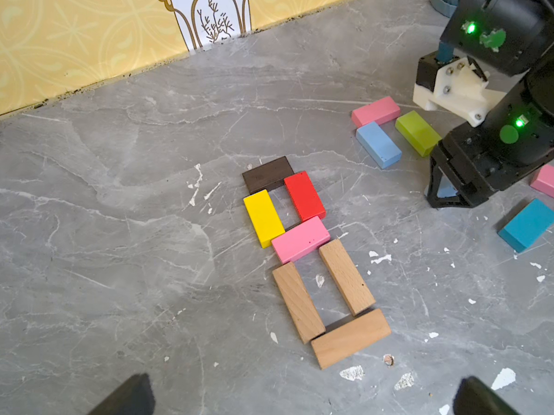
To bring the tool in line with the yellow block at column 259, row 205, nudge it left.
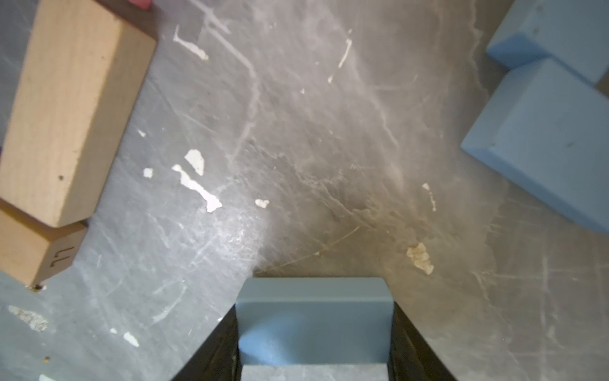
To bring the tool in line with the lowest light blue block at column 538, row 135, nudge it right.
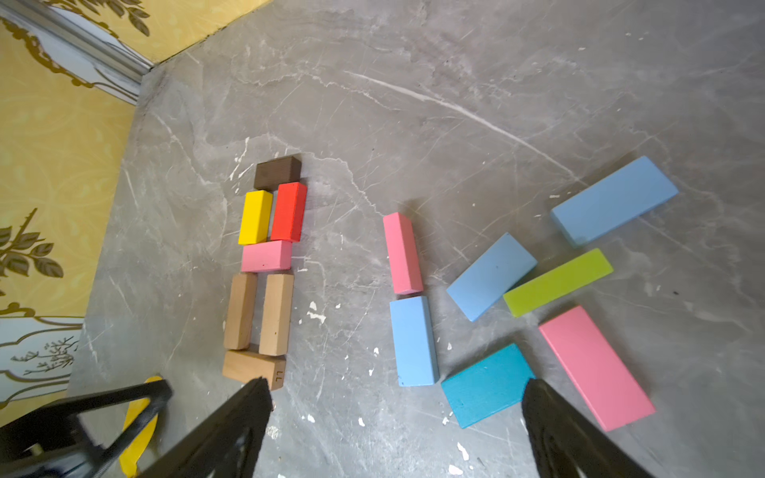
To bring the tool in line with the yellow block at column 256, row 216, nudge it left.
